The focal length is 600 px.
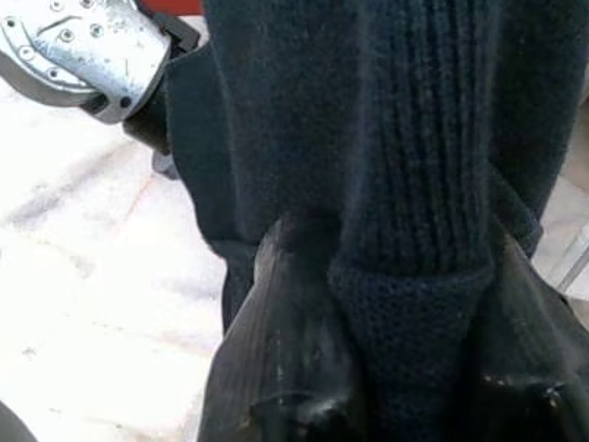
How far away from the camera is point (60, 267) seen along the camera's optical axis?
1006 mm

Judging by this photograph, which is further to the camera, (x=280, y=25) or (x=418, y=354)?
(x=280, y=25)

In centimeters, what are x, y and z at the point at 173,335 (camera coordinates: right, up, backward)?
(-19.0, -18.3, -94.3)

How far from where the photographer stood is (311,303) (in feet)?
0.204

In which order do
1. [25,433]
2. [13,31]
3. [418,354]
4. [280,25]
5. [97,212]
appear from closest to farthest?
1. [418,354]
2. [280,25]
3. [13,31]
4. [25,433]
5. [97,212]

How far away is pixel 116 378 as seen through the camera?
35.28 inches

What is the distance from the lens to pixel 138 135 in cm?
30.7

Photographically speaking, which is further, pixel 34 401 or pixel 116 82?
pixel 34 401

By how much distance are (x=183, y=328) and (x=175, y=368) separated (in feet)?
0.222

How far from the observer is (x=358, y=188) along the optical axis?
61mm

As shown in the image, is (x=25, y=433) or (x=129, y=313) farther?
(x=129, y=313)

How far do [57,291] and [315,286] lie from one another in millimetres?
996

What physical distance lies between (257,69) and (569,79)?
0.152 feet

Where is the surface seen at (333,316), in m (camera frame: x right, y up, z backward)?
(0.004, -0.010, -0.061)

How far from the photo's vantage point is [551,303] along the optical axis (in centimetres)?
6.5

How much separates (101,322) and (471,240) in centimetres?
96.0

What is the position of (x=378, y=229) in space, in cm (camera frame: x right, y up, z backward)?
(0.8, -0.1, -5.8)

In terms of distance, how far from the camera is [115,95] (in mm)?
279

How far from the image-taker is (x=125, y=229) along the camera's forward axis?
106.5 centimetres

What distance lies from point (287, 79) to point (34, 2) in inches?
8.36

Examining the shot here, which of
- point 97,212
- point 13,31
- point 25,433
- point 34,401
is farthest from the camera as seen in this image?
point 97,212

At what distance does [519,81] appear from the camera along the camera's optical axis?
80 mm
